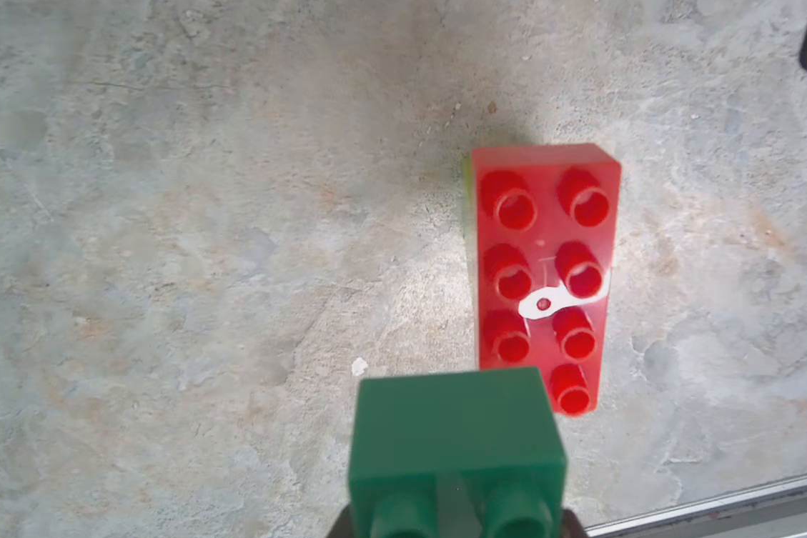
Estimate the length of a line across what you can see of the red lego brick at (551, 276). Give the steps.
Real size ≈ 3.1 cm
Opposite edges: (478, 270), (608, 282)
Size in pixels = √((608 - 478)² + (282 - 270)²) = 131 px
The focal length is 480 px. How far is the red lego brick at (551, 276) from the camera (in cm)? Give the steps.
Depth = focal length · real size / size in pixels = 480 · 3.1 / 131 = 11.4 cm
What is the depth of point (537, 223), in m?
0.107
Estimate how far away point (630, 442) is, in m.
0.231
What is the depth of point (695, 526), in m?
0.268
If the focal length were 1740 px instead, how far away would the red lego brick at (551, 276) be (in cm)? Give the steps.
Depth = focal length · real size / size in pixels = 1740 · 3.1 / 131 = 41.2 cm
